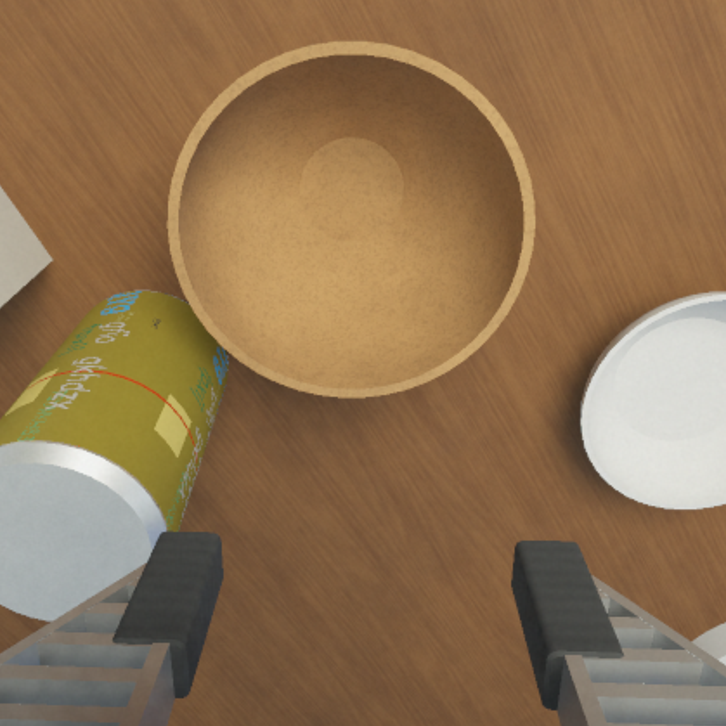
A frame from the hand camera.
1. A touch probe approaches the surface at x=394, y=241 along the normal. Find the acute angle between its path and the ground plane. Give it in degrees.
51°
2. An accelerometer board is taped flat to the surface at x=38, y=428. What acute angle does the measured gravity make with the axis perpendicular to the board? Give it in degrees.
90°
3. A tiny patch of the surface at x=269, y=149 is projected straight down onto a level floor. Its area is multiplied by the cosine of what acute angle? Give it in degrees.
46°
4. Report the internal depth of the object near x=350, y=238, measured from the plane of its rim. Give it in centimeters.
6.1 centimeters
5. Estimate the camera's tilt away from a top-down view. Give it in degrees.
27°
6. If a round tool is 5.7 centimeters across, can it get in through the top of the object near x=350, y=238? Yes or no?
Yes
